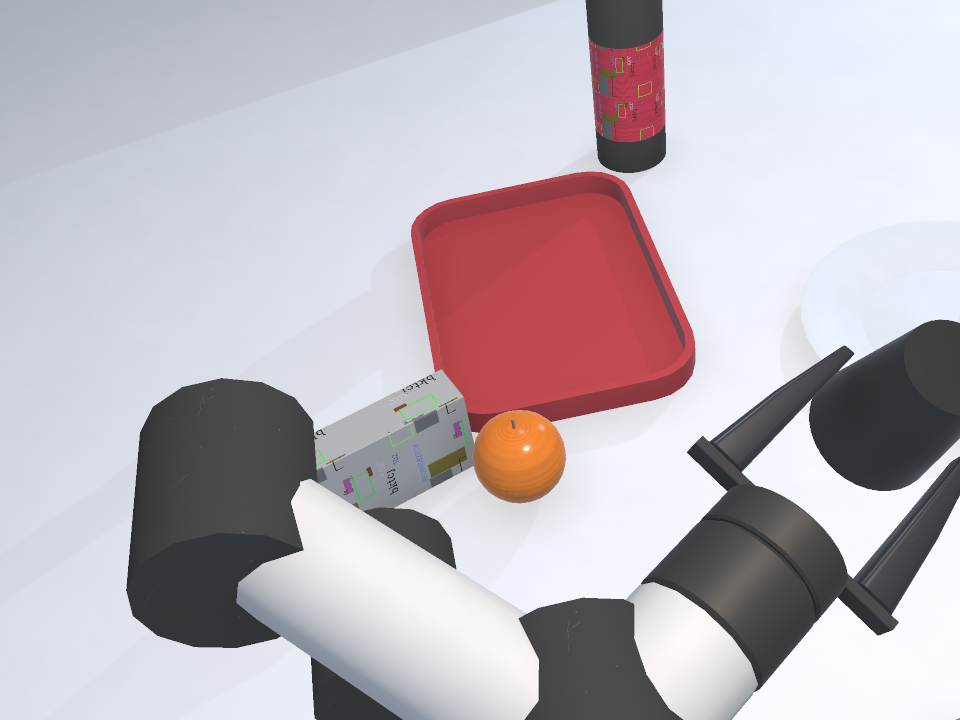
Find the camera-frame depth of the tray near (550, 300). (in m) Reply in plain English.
The tray near (550, 300) sits 1.044 m from the camera.
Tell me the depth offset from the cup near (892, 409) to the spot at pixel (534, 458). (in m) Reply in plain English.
Seen from the camera, the spot at pixel (534, 458) lies further off than the cup near (892, 409) by about 0.297 m.
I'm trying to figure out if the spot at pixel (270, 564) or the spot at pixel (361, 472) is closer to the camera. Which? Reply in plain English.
Measured from the camera, the closer of the spot at pixel (270, 564) and the spot at pixel (361, 472) is the spot at pixel (270, 564).
